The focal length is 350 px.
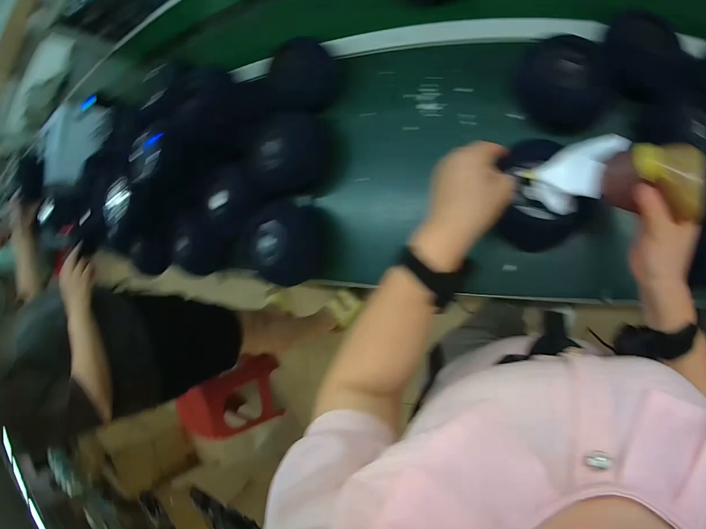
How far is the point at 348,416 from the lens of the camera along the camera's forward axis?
267 mm

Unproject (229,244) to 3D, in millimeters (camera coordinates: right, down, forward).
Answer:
(-224, -33, 606)

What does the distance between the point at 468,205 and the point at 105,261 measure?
988 millimetres

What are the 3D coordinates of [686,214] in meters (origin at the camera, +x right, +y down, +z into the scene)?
(0.275, -0.040, 0.193)

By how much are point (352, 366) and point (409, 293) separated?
0.088 meters

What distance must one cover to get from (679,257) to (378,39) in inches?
19.82

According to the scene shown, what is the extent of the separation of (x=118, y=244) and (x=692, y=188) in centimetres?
106.6

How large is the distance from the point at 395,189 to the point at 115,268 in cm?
78.5

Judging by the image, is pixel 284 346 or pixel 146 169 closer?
pixel 146 169

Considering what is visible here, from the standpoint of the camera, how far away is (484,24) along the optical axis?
1.289 ft

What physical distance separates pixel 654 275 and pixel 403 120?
16.10 inches

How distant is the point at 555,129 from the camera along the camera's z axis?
40.6cm

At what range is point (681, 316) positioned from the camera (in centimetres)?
22.1

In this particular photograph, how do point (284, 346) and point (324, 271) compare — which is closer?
point (324, 271)

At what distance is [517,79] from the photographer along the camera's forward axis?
0.405 m

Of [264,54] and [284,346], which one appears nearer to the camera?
[264,54]

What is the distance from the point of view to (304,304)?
59.25 inches

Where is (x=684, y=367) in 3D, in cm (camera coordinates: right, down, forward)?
(30.8, 10.7, 21.4)

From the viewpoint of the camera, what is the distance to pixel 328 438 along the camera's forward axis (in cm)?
24.4

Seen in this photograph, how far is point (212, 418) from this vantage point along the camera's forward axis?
1.310 m

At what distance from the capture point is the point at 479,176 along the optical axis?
1.047 feet
